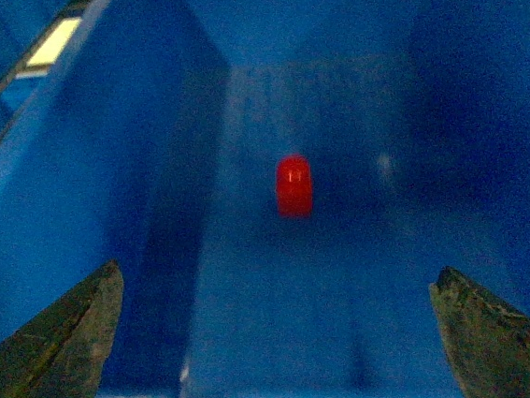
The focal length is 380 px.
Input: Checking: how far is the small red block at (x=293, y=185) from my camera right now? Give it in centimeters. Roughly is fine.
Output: 31 cm, roughly.
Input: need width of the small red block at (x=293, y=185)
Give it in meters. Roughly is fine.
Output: Best guess: 0.03 m.
